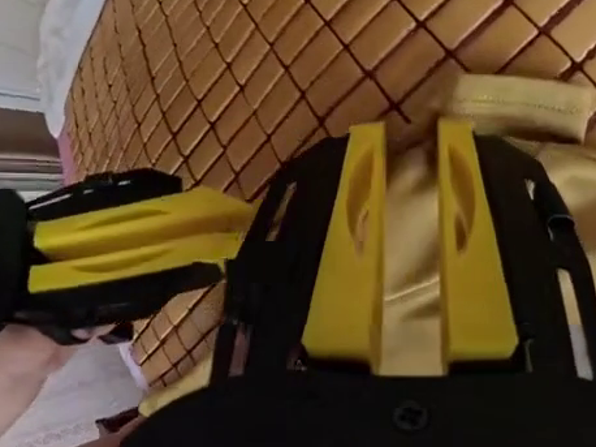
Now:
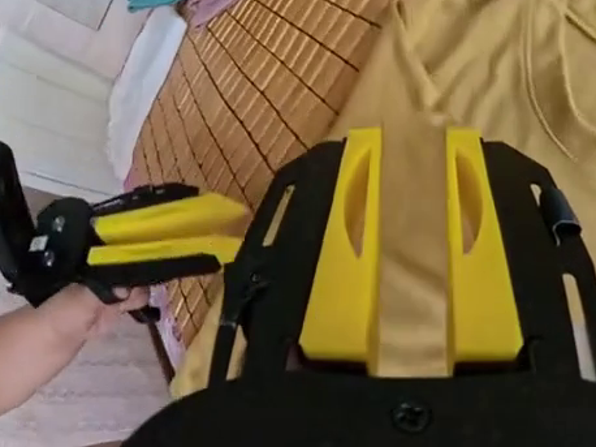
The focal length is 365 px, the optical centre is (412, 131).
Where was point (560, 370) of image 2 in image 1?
on the gripper
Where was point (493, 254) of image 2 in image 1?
moved
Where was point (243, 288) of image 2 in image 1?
on the gripper
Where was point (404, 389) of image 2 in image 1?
on the gripper
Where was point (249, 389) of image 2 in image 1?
on the gripper
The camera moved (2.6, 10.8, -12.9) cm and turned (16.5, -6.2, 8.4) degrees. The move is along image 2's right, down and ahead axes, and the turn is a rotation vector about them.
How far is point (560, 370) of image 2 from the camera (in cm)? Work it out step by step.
Match in image 1: it moves with the camera, so can't triangulate
Depth ≈ 5.3 cm
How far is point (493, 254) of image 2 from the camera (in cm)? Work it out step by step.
Match in image 1: it moved, so can't triangulate
Depth ≈ 7.6 cm
